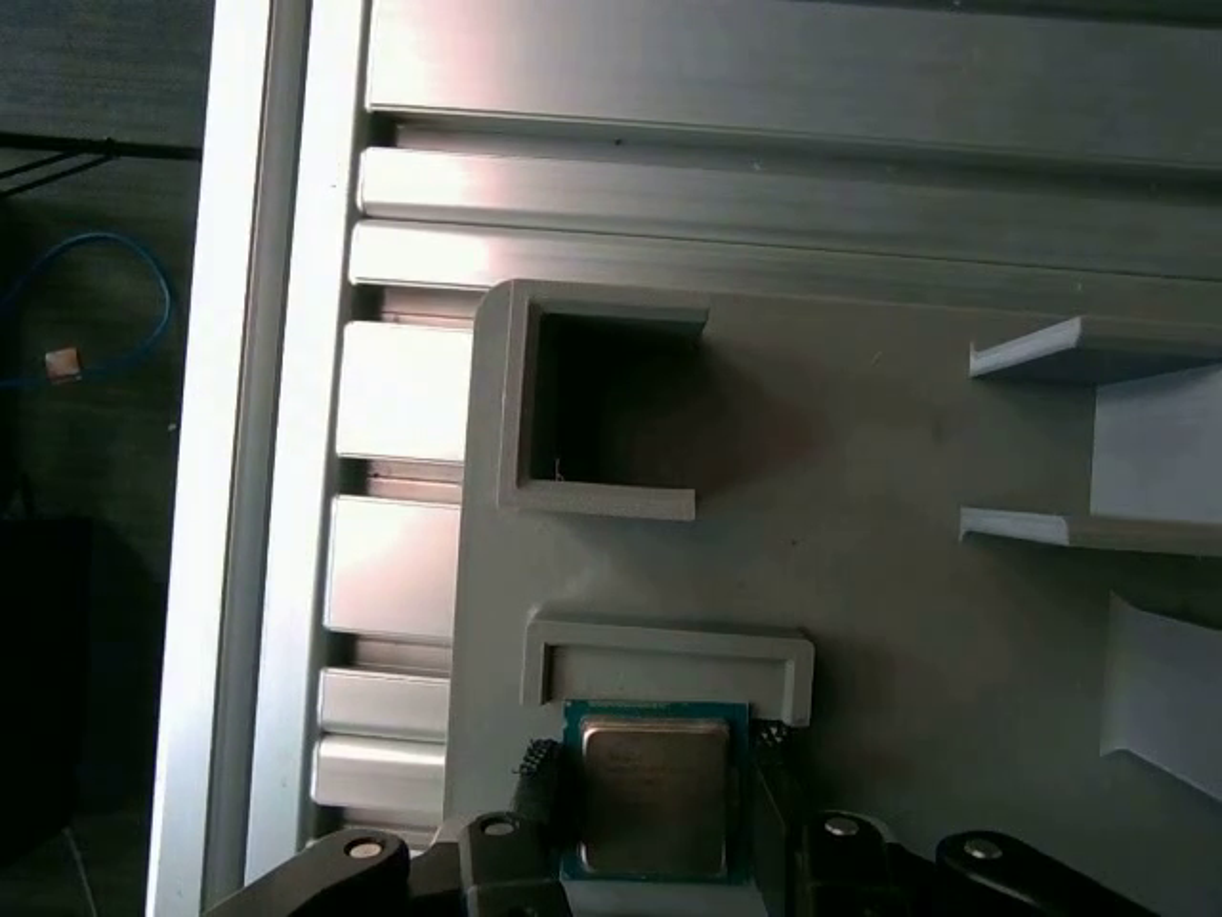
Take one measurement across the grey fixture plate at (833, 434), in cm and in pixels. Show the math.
Actual size ≈ 14.0 cm
Edges: (460, 566), (1108, 612)
Apparent size = √((1108 − 460)² + (612 − 566)²) = 650 px
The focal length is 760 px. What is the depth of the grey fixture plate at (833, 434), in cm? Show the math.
Distance from the camera = focal length × actual size ÷ apparent size = 760 × 14.0 ÷ 650 = 16.4 cm
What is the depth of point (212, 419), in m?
0.17
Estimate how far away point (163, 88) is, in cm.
106.4
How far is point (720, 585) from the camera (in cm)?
16.4
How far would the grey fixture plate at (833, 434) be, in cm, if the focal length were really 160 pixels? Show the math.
Distance from the camera = focal length × actual size ÷ apparent size = 160 × 14.0 ÷ 650 = 3.4 cm
